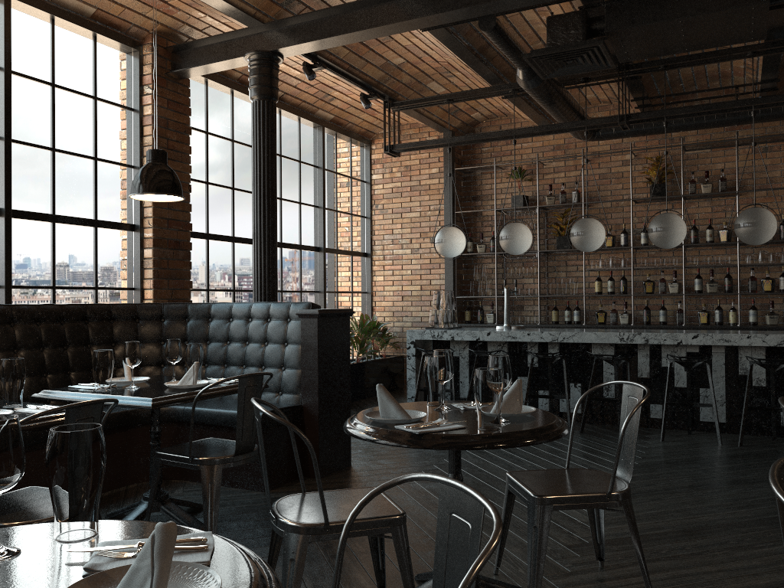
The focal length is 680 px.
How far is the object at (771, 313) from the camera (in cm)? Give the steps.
Endpoints: (772, 300), (771, 325)
True span ≈ 28.1 cm
Span in pixels = √((772 - 771)² + (325 - 300)²) = 25 px
Depth = focal length × true span / span in pixels = 680 × 28.1 / 25 = 764.3 cm
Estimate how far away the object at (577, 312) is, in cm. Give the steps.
Endpoints: (577, 300), (577, 324)
True span ≈ 30.1 cm
Span in pixels = 324 - 300 = 24 px
Depth = focal length × true span / span in pixels = 680 × 30.1 / 24 = 852.8 cm
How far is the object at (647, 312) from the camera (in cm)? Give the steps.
Endpoints: (647, 299), (647, 325)
True span ≈ 31.2 cm
Span in pixels = 325 - 299 = 26 px
Depth = focal length × true span / span in pixels = 680 × 31.2 / 26 = 816.0 cm
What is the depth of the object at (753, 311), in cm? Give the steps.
Endpoints: (753, 299), (752, 326)
True span ≈ 29.9 cm
Span in pixels = √((753 - 752)² + (326 - 299)²) = 27 px
Depth = focal length × true span / span in pixels = 680 × 29.9 / 27 = 753.0 cm
